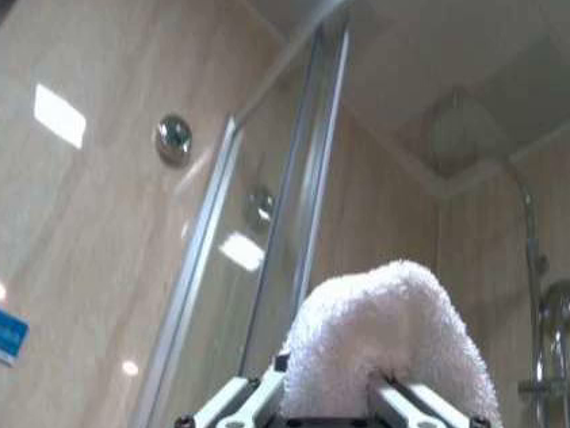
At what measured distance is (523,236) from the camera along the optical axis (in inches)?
51.59

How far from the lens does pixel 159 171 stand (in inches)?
41.94

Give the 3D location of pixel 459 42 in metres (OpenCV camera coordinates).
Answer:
(0.486, -0.357, 1.228)

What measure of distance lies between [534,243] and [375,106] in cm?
56.8

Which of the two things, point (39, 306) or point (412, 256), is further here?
point (412, 256)

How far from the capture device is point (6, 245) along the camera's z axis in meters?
0.86

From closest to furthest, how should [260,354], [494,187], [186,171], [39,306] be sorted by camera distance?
[260,354] → [39,306] → [186,171] → [494,187]

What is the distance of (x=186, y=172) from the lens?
3.636 feet

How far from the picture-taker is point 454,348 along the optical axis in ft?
0.58

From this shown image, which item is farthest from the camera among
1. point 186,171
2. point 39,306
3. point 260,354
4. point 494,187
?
point 494,187

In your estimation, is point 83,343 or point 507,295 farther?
point 507,295

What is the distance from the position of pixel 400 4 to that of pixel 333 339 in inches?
46.21

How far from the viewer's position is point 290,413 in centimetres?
16.8

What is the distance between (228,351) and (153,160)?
0.38 metres

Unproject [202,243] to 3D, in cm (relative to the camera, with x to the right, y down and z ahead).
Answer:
(-19.3, 5.1, 103.9)

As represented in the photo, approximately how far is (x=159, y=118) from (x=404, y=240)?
860 mm

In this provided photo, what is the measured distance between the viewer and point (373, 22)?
49.74 inches

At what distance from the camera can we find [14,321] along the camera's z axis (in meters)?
0.83

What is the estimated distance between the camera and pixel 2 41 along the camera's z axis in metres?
0.95

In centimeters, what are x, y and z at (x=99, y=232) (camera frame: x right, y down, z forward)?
(-39.5, 2.9, 95.1)

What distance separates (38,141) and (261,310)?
603 mm

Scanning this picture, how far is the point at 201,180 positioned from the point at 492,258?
91.9 cm
